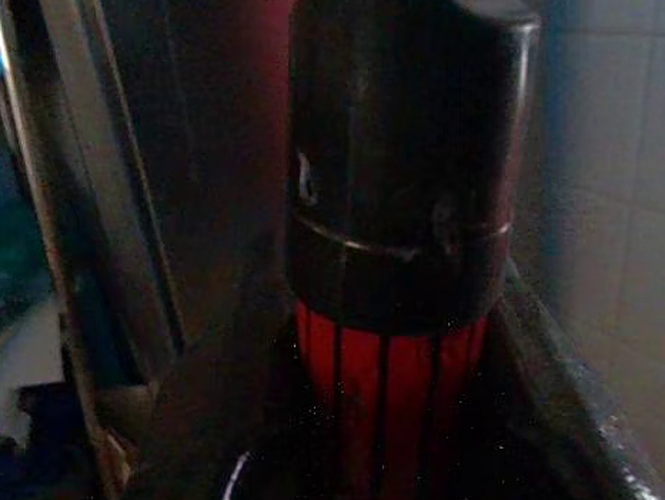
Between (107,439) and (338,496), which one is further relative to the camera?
(107,439)

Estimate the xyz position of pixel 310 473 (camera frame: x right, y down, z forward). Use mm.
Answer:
(-3, 27, 71)

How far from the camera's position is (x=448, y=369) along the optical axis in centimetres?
6.2

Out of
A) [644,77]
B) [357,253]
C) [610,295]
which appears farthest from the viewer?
[610,295]

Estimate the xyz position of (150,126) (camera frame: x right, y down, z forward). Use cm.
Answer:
(-16.5, -11.2, 52.1)

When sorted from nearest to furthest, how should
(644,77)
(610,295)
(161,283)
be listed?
(161,283) → (644,77) → (610,295)

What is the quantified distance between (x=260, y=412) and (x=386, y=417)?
15mm

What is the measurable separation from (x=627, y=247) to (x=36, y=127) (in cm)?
82.7

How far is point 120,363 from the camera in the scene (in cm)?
92.0

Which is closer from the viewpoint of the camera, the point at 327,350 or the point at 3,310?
the point at 327,350

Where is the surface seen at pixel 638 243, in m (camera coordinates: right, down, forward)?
(0.446, -0.010, 0.851)

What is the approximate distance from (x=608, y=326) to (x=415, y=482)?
0.982 m

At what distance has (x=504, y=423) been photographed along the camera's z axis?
0.196 ft

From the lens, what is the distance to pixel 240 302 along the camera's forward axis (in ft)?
0.224

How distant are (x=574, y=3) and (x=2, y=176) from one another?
3.117ft

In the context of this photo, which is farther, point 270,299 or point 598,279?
point 598,279

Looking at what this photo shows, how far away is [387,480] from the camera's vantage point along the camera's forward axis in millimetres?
68

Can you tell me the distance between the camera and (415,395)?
0.062m

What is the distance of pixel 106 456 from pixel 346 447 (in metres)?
0.906

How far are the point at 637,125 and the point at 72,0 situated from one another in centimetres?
71.2

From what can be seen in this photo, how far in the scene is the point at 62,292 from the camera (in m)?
0.770

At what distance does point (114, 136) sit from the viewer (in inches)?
20.96

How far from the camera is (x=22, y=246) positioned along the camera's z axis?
0.819 m
